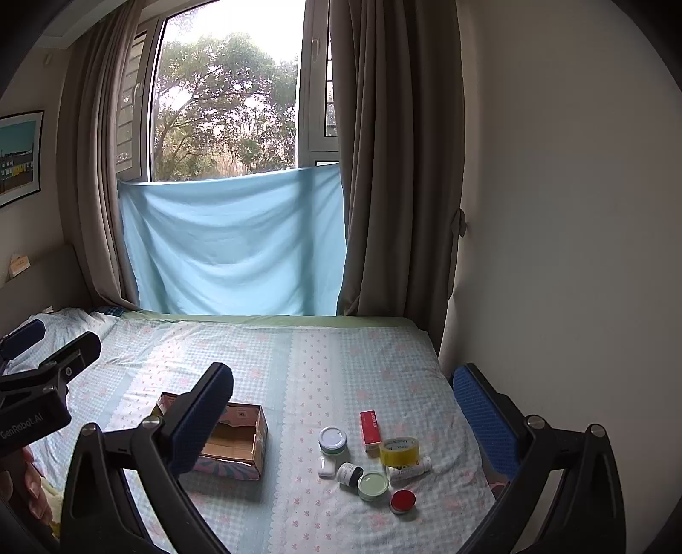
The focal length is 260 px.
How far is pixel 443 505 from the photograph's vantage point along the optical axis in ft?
1.357

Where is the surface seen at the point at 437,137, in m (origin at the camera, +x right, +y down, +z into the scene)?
(0.367, -0.597, 0.836)

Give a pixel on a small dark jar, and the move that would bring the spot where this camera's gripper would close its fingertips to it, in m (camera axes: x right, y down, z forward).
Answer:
(350, 473), offset (0.016, 0.372, 0.357)

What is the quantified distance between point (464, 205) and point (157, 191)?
1.476 metres

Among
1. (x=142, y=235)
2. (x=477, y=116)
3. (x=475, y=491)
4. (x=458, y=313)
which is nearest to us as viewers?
(x=475, y=491)

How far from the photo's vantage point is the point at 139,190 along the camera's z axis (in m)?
1.013

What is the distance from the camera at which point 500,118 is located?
23.88 inches

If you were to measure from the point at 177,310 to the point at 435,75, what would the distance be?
178.2cm

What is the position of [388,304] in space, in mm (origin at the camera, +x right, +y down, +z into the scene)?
(203, 54, 1159)

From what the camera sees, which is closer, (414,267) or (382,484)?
(382,484)

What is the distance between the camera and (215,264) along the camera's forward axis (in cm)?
122.2

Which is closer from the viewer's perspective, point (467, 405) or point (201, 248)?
point (467, 405)

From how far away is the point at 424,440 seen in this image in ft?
1.950

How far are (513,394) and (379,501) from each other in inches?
19.55

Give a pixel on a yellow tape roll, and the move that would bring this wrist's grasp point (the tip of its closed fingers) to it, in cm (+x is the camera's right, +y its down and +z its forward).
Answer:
(399,451), offset (12.7, 32.5, 37.7)

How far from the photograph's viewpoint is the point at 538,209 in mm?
537

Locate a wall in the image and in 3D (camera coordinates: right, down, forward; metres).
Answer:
(554, 256), at (0.532, -0.089, 0.493)

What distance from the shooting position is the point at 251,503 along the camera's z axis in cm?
42.6

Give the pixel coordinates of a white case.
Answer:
(326, 468)

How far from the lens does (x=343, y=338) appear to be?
1.002 metres

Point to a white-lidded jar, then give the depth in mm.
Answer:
(333, 440), 568 mm

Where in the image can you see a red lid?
(403, 500)

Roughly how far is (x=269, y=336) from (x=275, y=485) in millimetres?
606
